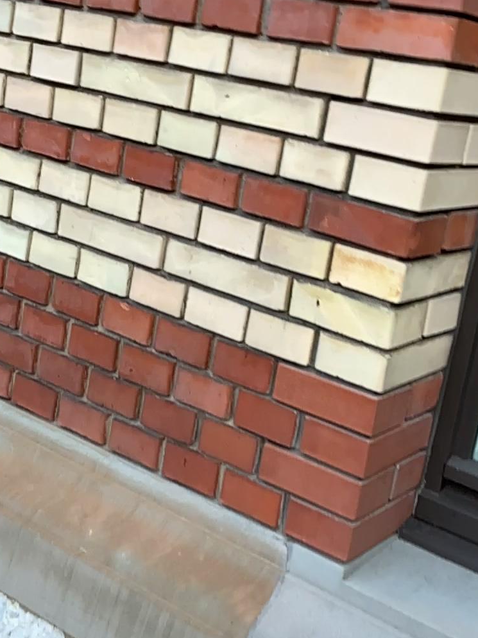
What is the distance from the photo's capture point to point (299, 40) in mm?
1552

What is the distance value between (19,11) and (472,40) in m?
0.88

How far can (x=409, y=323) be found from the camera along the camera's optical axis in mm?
1597

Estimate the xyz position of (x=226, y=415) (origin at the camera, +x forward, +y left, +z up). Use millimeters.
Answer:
(1729, 21, -161)

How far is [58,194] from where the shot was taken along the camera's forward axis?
1.90m

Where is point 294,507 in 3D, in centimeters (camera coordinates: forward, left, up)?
(167, -9, -30)

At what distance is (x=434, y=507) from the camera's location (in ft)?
5.86

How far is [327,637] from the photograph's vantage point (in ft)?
5.25

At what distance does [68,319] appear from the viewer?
75.8 inches

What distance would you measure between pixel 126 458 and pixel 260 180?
58 centimetres

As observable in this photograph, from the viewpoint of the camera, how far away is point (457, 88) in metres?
1.50

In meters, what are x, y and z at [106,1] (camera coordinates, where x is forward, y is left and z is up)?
(1.77, 0.24, 0.56)

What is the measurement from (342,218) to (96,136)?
0.52 meters

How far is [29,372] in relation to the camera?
6.56ft

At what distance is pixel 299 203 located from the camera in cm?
160
